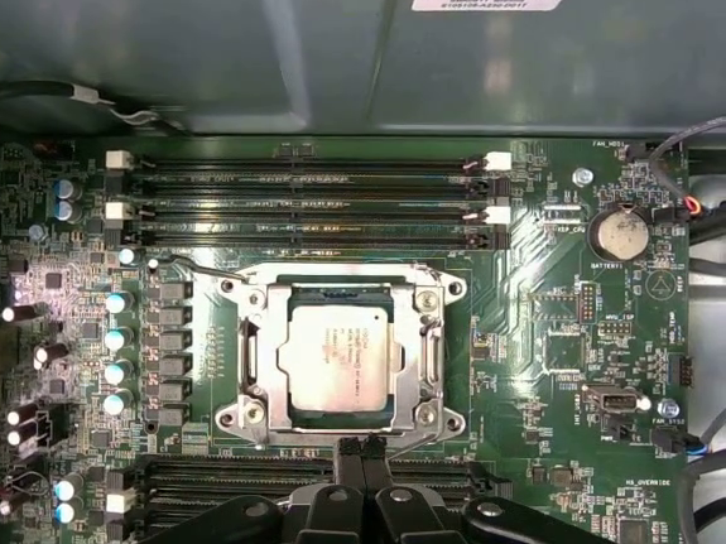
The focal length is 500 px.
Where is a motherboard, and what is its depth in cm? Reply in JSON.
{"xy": [225, 304], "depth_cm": 20.8}
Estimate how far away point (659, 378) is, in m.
0.203
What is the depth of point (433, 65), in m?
0.137
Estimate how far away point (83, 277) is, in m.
0.211
